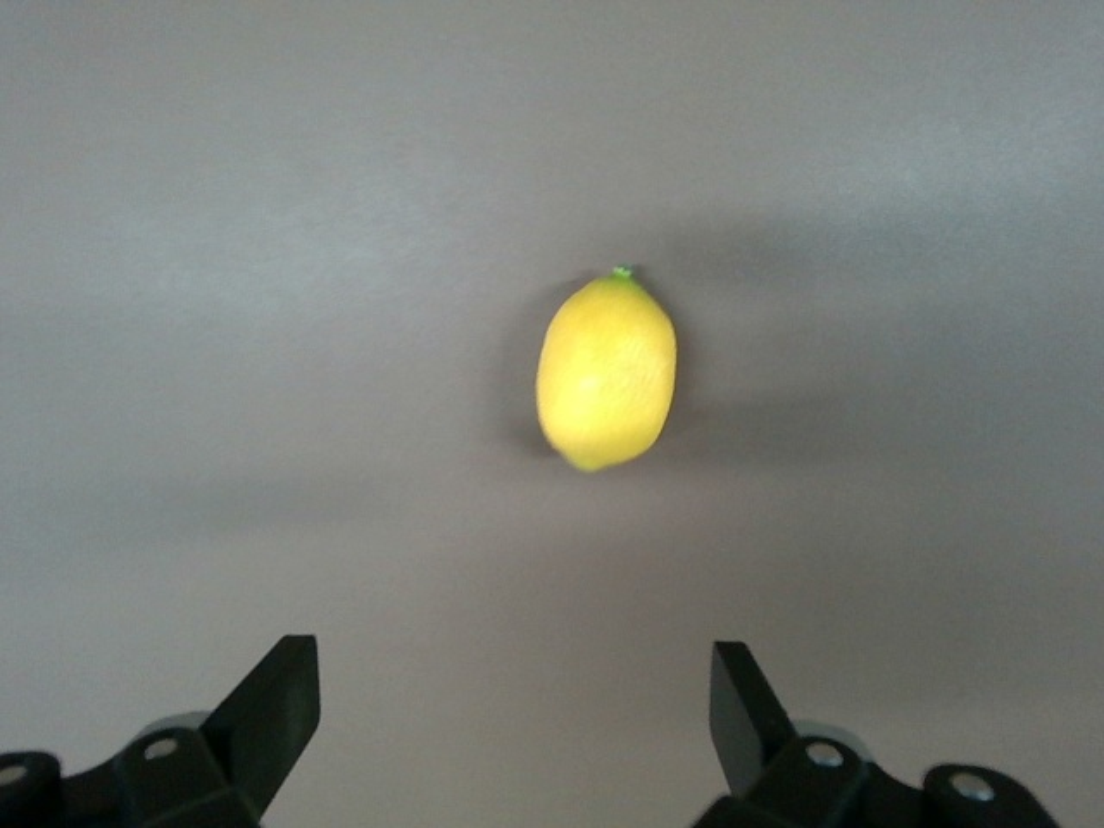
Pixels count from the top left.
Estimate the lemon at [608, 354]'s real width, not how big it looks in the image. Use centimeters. 6.0 cm.
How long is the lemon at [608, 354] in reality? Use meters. 0.086 m.
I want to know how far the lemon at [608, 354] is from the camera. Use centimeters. 28.6 cm.
